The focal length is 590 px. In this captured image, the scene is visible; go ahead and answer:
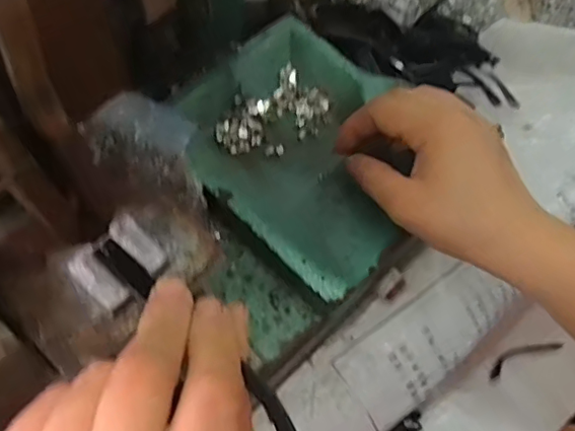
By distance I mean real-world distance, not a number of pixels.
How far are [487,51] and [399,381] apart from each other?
27.6cm

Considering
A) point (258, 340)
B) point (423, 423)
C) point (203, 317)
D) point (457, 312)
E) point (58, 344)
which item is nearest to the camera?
point (203, 317)

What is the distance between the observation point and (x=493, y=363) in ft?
1.915

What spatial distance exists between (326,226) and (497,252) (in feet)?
0.381

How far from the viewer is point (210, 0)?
0.389 m

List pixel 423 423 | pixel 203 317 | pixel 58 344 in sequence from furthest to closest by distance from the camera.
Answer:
pixel 423 423 > pixel 58 344 > pixel 203 317

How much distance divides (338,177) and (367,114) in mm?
66

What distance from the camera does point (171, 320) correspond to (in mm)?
200

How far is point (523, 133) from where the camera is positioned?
492mm

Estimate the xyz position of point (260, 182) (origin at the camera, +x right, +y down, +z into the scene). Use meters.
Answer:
(-0.019, -0.023, 0.404)

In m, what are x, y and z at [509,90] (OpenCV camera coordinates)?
(0.192, -0.108, 0.503)

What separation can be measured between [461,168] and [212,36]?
206 millimetres

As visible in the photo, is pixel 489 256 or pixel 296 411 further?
pixel 296 411

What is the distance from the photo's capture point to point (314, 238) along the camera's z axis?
1.255 feet

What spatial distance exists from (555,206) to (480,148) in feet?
0.535

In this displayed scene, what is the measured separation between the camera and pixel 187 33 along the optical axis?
1.276 ft

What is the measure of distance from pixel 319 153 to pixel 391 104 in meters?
0.086

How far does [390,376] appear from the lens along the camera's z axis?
0.399 meters

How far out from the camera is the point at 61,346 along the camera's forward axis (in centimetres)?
22.7

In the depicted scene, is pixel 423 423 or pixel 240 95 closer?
pixel 240 95

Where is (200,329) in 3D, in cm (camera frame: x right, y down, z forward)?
(-2.9, 3.8, 19.9)

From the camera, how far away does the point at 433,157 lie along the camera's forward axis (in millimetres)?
316
